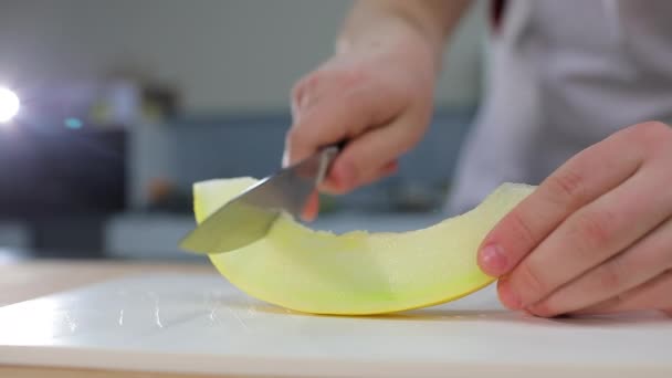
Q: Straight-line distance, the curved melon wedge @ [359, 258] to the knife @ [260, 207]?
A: The real-world distance between the curved melon wedge @ [359, 258] and the knife @ [260, 207] is approximately 2.3 inches.
